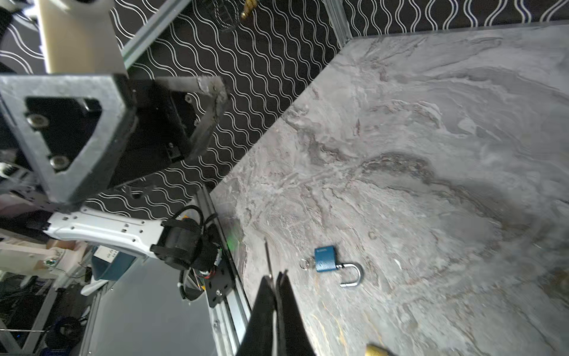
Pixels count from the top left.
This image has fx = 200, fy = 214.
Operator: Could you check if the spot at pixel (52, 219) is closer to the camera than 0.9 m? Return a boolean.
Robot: True
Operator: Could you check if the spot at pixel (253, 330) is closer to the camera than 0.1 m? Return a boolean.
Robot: True
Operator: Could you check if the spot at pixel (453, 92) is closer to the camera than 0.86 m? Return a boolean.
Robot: True
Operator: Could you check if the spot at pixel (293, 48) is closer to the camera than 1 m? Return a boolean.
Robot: True
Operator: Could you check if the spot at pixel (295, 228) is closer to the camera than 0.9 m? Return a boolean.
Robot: True
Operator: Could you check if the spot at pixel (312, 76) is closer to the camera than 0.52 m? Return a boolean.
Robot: False
